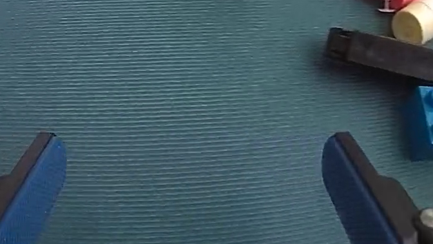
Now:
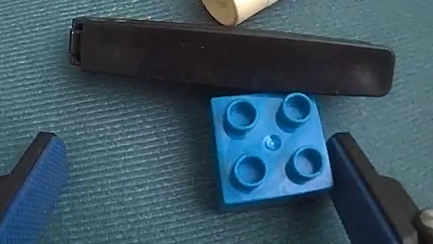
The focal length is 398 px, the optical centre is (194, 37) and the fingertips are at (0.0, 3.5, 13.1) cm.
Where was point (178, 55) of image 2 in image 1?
[406, 58]
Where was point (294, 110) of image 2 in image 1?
out of view
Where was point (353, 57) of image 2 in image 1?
out of view
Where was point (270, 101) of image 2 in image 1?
out of view
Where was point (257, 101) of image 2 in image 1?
out of view
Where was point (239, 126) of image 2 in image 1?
out of view
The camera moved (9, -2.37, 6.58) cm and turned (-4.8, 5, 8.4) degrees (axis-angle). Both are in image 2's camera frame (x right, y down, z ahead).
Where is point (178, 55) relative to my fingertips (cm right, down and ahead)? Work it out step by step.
In image 1: (406, 58)
Lens distortion: too large to triangulate
Depth by eye ≈ 11.5 cm
Right of the camera = (x - centre x) × depth / focal length = (178 - 194) × 11.5 / 398 = -0.5 cm
Down from the camera = (y - centre y) × depth / focal length = (55 - 37) × 11.5 / 398 = 0.5 cm
Offset = (right, down, depth) - fingertips = (-0.5, 0.5, 11.5) - (0.0, 3.5, 13.1) = (-0.5, -3.0, -1.6) cm
Between the fingers? no
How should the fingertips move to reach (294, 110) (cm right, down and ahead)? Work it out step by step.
In image 1: out of view, so can't triangulate
Depth by eye ≈ 11.2 cm
Right of the camera = (x - centre x) × depth / focal length = (294 - 194) × 11.2 / 398 = 2.8 cm
Down from the camera = (y - centre y) × depth / focal length = (110 - 37) × 11.2 / 398 = 2.1 cm
Offset = (right, down, depth) - fingertips = (2.8, 2.1, 11.2) - (0.0, 3.5, 13.1) = (2.8, -1.4, -1.9) cm
Between the fingers? no
